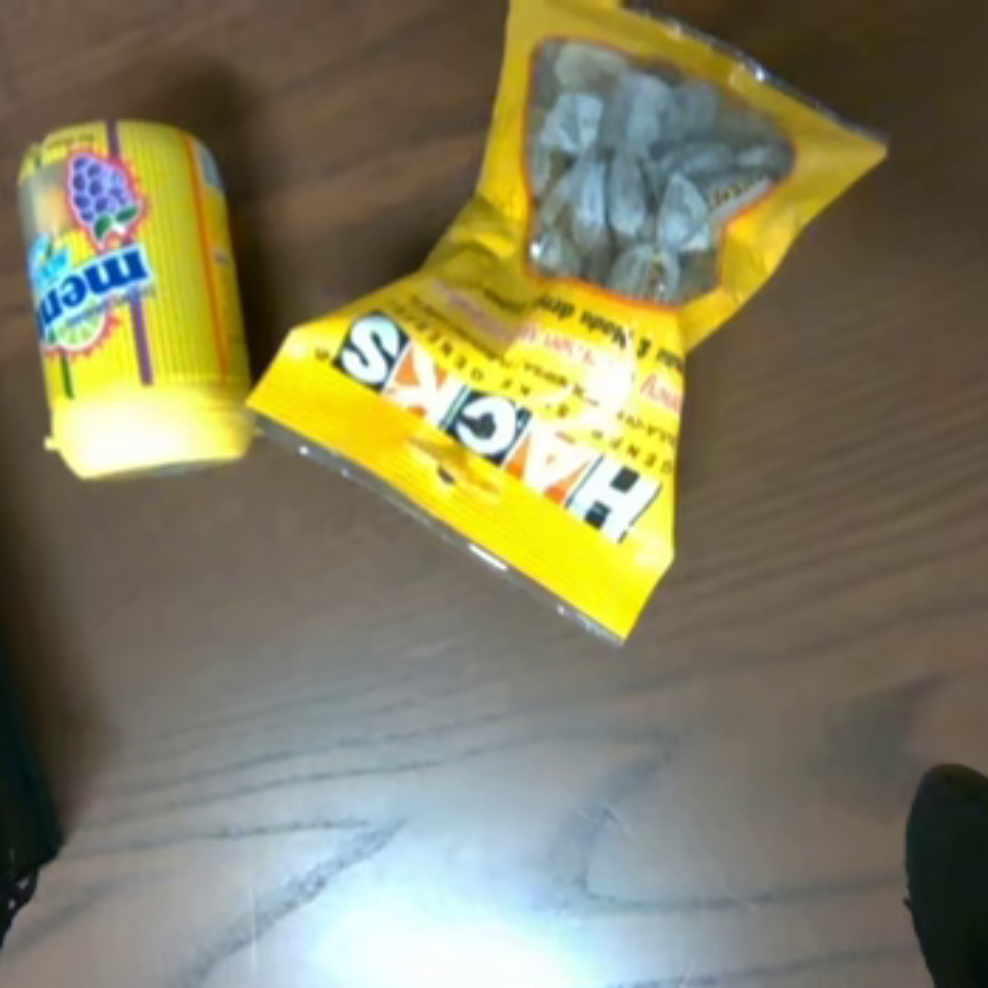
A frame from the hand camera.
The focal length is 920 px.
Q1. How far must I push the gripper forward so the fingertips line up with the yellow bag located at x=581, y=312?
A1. Looks like 14.1 centimetres.

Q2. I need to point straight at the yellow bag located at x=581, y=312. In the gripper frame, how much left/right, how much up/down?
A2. Move 3.1 centimetres right and 2.3 centimetres up.

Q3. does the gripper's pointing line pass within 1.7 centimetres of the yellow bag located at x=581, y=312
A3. no

